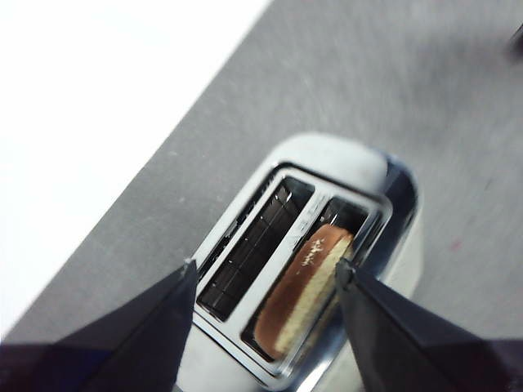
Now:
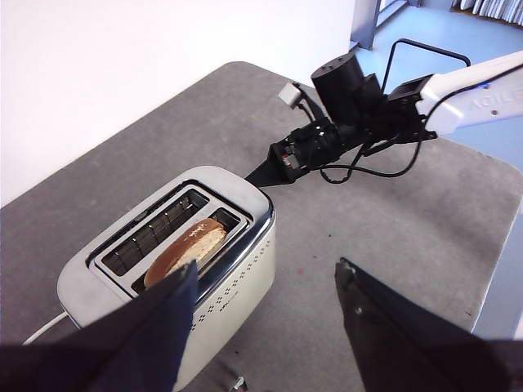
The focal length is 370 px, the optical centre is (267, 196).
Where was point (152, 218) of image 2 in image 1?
[245, 229]
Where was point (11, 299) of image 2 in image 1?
hidden
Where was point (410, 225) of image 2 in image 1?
out of view
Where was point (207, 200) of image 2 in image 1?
[312, 189]
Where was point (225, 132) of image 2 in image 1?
[306, 75]
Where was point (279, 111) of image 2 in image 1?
[370, 25]
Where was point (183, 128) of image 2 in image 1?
[256, 85]
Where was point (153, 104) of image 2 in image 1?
[216, 66]
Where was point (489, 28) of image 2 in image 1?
out of view
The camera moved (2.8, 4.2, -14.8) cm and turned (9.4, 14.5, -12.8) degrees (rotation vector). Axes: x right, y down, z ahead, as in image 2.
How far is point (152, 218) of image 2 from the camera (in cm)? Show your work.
Same point in image 1: (245, 229)
Lens distortion: small
With the camera's turn undone = (245, 229) rotated by (-9.4, -14.5, 12.8) degrees = (131, 278)
Parallax in y = 278 - 218 = 60 px
Pixels from centre = 278 - 196 = 82 px
Depth = (focal length * move down - pixels from centre * move ahead) / parallax = (370 * 4.2 - 82 * (-14.8)) / 60 = (1554 - (-1213.6)) / 60 = 2767.6 / 60 = 46.1 cm
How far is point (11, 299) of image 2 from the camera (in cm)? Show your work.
Same point in image 1: hidden, so can't triangulate
Depth ~ 58.2 cm
